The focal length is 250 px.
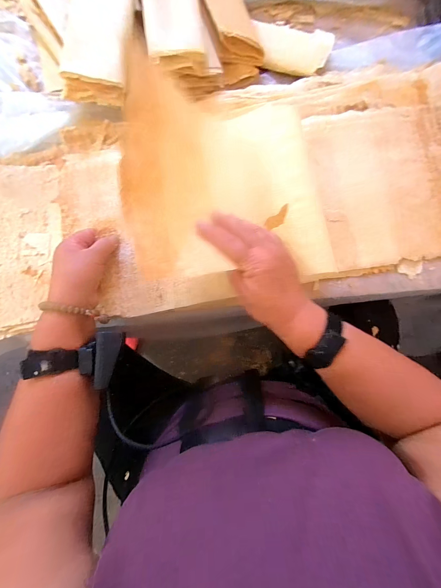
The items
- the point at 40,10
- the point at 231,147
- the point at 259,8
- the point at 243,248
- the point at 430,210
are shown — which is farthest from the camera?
the point at 259,8

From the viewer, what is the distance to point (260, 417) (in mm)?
317

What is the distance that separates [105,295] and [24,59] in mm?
576

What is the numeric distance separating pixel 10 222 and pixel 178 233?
1.142 ft

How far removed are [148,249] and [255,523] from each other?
25.1 centimetres

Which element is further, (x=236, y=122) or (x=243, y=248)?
(x=236, y=122)

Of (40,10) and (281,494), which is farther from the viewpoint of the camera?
(40,10)

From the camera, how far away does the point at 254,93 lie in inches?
18.14

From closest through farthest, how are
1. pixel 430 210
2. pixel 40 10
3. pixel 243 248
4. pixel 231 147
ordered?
pixel 243 248, pixel 231 147, pixel 430 210, pixel 40 10

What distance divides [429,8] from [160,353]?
3.774 ft

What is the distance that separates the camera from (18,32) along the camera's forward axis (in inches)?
20.64

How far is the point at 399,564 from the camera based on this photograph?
165 millimetres

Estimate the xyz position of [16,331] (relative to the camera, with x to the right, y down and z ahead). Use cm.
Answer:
(-31.9, 5.8, 38.5)

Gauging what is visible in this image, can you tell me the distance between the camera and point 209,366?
2.832 ft

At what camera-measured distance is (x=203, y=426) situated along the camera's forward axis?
31.9 centimetres

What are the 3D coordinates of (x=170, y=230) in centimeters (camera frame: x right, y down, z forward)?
(-5.5, -7.0, 26.8)

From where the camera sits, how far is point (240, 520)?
20.2 cm

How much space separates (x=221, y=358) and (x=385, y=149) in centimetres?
71.1

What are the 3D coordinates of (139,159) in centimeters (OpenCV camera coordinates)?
(-8.1, -13.4, 24.5)

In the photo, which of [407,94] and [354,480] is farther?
[407,94]

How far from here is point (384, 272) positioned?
414 millimetres

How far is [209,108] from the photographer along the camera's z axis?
444 mm

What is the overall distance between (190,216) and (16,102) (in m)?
0.465
